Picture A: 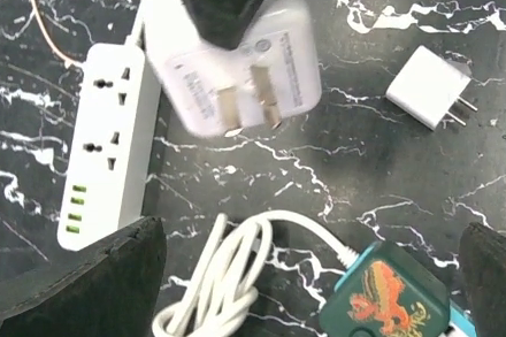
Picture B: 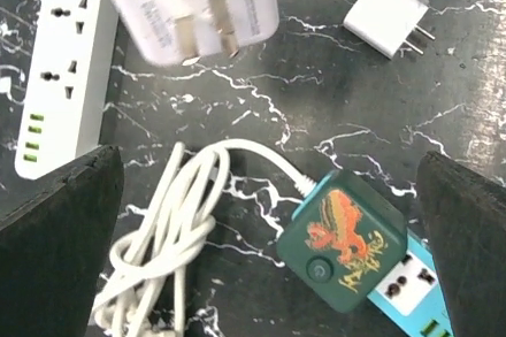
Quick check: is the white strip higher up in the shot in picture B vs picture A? Yes
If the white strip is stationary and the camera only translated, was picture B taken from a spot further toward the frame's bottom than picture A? Yes
